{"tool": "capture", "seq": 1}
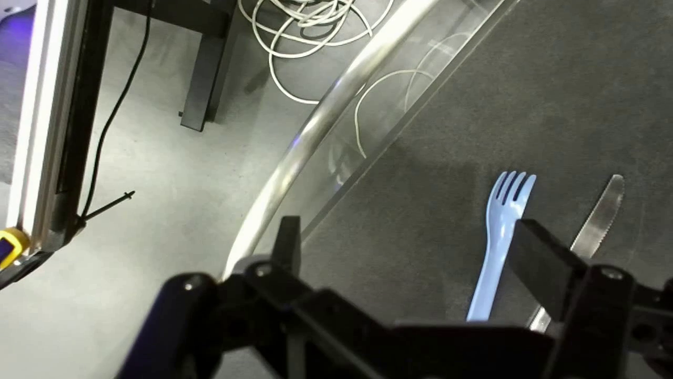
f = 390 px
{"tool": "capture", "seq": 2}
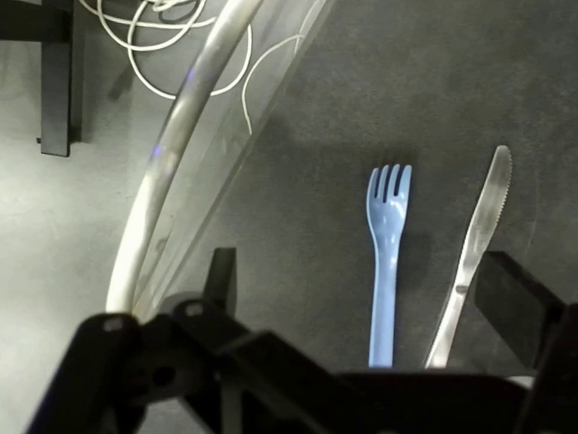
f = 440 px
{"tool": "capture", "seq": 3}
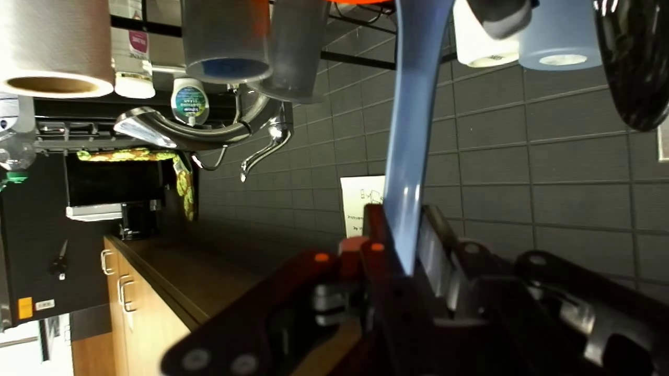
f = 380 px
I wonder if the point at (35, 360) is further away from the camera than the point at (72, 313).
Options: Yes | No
Yes
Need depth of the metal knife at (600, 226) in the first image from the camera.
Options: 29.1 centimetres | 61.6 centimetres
29.1 centimetres
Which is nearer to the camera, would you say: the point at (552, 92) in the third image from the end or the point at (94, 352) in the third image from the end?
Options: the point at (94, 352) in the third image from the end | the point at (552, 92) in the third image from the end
the point at (552, 92) in the third image from the end
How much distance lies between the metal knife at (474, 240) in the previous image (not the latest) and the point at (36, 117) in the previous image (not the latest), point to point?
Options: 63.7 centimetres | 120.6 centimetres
120.6 centimetres
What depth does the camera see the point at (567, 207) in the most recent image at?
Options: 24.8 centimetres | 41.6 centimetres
41.6 centimetres
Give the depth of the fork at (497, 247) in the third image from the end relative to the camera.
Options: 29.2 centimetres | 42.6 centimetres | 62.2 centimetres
29.2 centimetres
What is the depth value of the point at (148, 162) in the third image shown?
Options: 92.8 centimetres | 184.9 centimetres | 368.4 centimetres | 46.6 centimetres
184.9 centimetres
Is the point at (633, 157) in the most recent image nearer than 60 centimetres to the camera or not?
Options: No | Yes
Yes
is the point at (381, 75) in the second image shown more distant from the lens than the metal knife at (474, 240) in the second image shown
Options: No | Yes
No
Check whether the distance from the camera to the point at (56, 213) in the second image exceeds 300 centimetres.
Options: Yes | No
No
